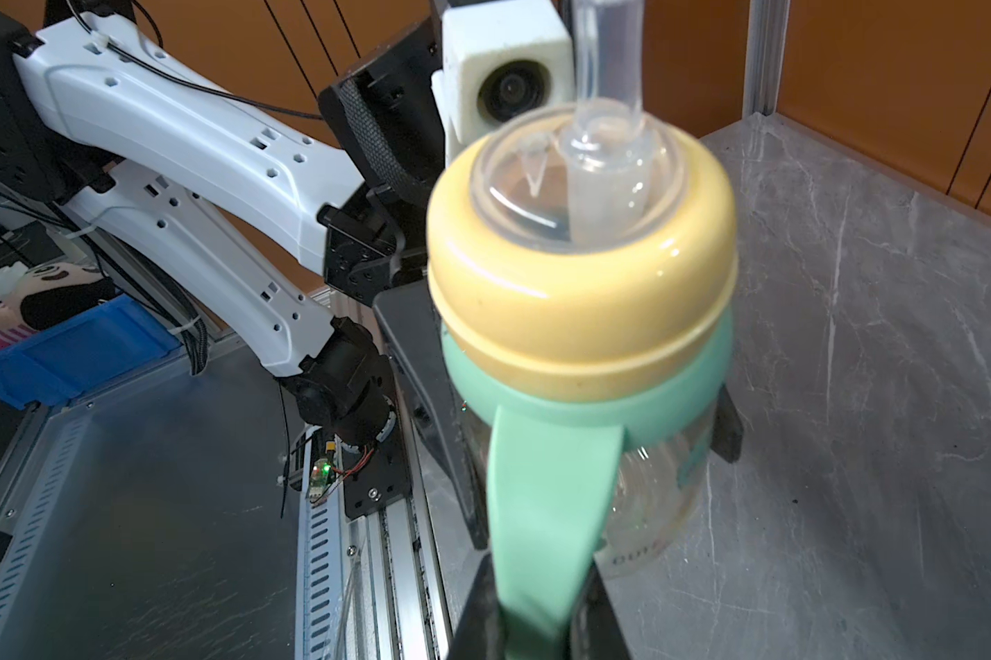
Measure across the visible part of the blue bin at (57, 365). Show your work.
Real size ≈ 11.0 cm
Opposite edges: (66, 321), (96, 386)
Size in the image = √((96 - 66)² + (386 - 321)²) = 72 px
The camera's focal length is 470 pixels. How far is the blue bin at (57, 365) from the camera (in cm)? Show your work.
Depth = focal length × real size / size in the image = 470 × 11.0 / 72 = 71.8 cm
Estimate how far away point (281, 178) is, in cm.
28.0
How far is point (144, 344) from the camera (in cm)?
72.5
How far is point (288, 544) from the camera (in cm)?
48.4
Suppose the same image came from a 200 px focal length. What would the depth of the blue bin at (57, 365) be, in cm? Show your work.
Depth = focal length × real size / size in the image = 200 × 11.0 / 72 = 30.6 cm
